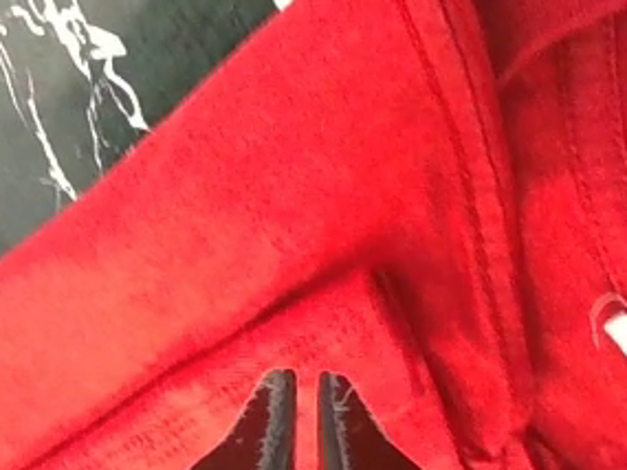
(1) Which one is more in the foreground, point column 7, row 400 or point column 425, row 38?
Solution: point column 425, row 38
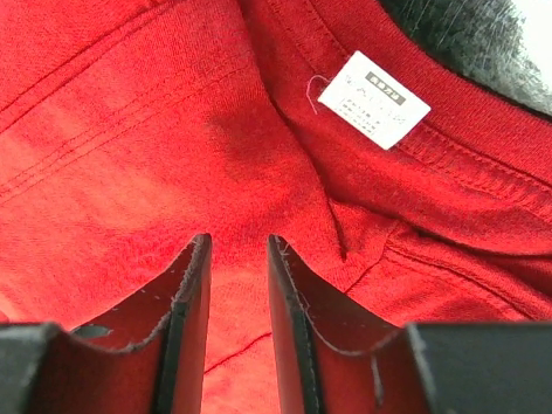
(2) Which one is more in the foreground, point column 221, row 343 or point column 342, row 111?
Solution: point column 342, row 111
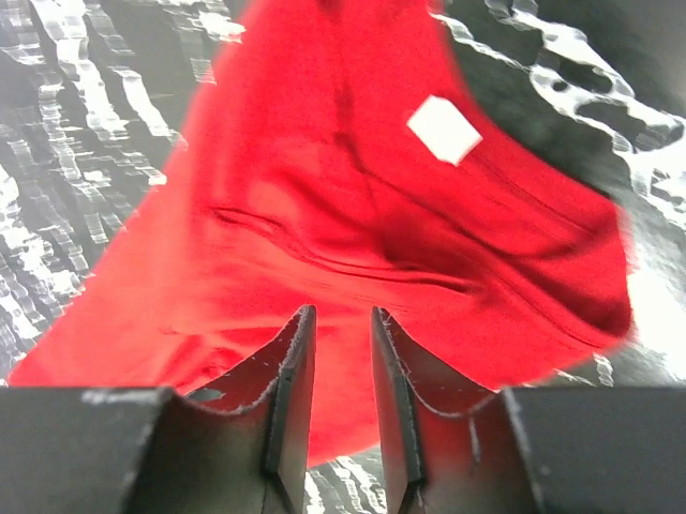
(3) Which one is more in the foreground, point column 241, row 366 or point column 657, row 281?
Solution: point column 241, row 366
